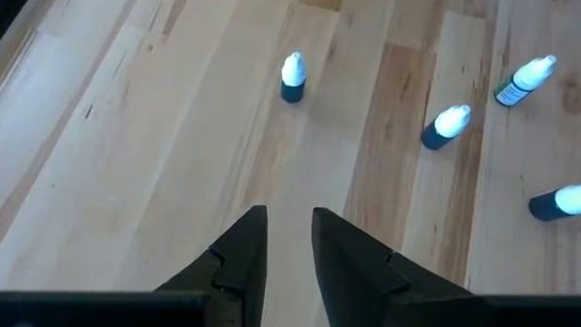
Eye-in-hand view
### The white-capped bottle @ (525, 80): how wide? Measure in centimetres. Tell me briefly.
Looks like 1.8 centimetres.

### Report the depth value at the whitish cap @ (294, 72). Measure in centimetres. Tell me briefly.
24.3 centimetres from the camera.

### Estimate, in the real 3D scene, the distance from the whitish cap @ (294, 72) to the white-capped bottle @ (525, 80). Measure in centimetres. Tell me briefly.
16.8 centimetres

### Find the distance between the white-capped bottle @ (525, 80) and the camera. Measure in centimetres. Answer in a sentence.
That's 24.7 centimetres.

